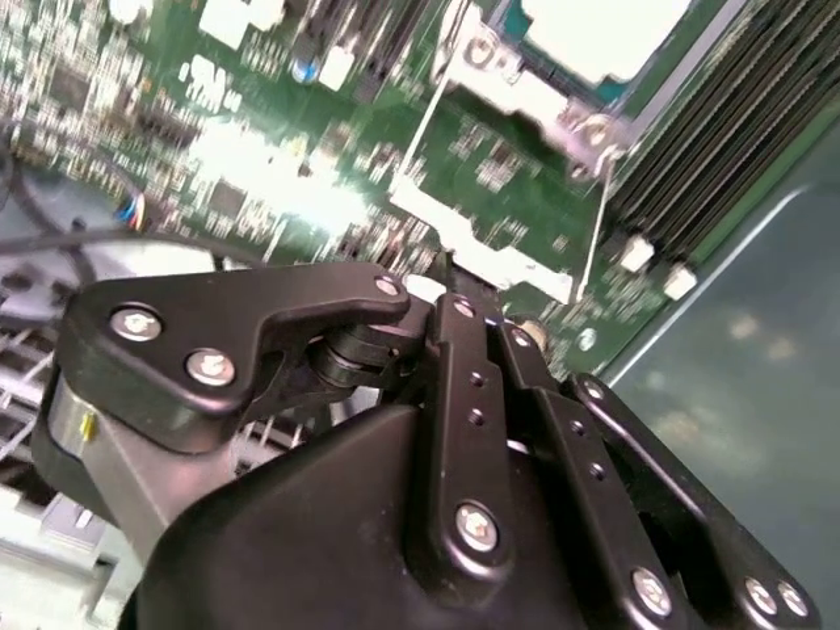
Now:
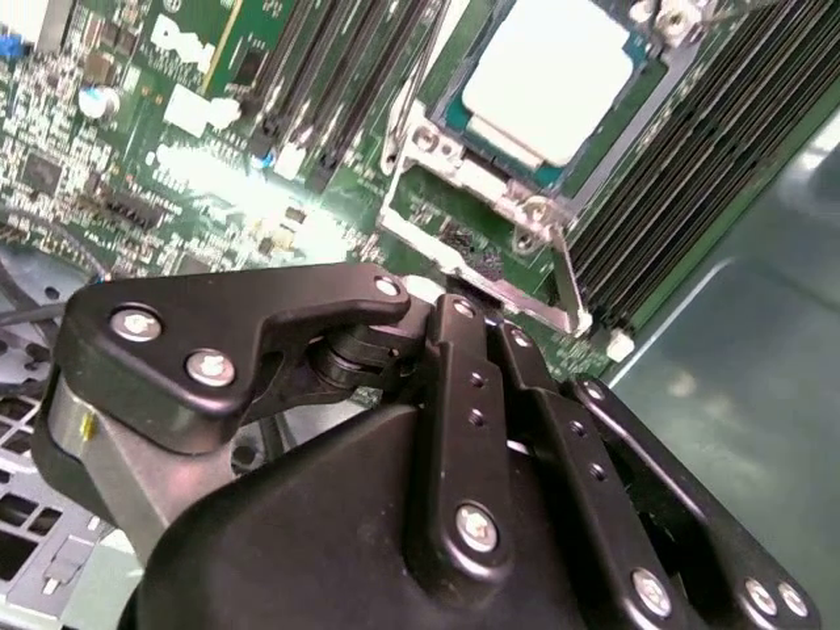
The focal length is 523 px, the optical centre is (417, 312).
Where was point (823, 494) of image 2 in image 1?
out of view
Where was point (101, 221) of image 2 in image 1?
[132, 140]
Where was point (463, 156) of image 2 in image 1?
[521, 69]
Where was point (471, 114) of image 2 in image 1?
[531, 21]
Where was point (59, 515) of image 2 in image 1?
hidden
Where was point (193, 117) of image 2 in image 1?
[231, 23]
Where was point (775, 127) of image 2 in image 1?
out of view
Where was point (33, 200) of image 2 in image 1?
[61, 116]
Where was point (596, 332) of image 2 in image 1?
[656, 266]
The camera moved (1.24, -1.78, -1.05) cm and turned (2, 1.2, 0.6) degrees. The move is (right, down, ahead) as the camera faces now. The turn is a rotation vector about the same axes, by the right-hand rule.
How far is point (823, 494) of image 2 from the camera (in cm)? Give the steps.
In image 1: out of view, so can't triangulate
Depth by eye ≈ 12.4 cm
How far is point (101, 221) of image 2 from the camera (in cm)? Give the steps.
In image 1: (132, 140)
Lens distortion: small
With the camera's turn undone = (132, 140) rotated by (-2, -1.2, -0.6) degrees = (119, 161)
Parallax in y = 161 − 221 = -60 px
Pixels from centre = 161 − 312 = -151 px
Depth = (focal length × move down − pixels from centre × move ahead) / parallax = (523 × (-1.78) − (-151) × (-1.05)) / (-60) = (-930.94 − 158.55) / (-60) = -1089.49 / (-60) = 18.2 cm
